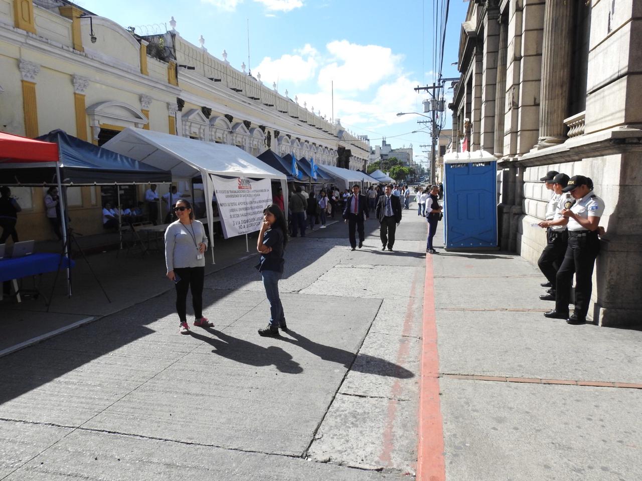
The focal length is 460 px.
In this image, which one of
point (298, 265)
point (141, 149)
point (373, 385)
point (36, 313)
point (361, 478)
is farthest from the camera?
point (141, 149)

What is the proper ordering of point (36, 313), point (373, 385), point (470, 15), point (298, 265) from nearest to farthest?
point (373, 385) → point (36, 313) → point (298, 265) → point (470, 15)

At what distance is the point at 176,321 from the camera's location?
634 centimetres

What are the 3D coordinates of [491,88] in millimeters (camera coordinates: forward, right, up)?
(14727, 5478, 4897)

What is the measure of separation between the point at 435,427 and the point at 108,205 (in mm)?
14871

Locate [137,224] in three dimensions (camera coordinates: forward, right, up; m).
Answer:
(13.43, -5.39, 0.48)

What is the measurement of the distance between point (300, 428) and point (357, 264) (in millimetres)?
7155

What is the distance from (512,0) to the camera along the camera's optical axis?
36.9 ft

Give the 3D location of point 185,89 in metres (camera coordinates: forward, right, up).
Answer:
(20.78, -6.14, 6.84)

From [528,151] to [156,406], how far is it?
9.73 metres

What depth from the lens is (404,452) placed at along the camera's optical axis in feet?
10.6

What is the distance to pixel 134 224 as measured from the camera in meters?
12.9

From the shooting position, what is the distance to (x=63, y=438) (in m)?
3.43

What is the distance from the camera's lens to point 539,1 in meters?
9.93

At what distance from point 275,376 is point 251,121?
25266 mm

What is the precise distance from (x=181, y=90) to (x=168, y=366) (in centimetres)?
1793

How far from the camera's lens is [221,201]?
35.3 ft

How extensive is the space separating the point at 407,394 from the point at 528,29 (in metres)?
9.38

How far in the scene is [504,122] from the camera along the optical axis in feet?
41.9

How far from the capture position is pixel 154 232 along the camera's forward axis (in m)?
13.1

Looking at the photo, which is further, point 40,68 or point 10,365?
point 40,68

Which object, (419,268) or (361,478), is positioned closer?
(361,478)

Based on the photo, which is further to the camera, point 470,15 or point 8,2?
point 470,15
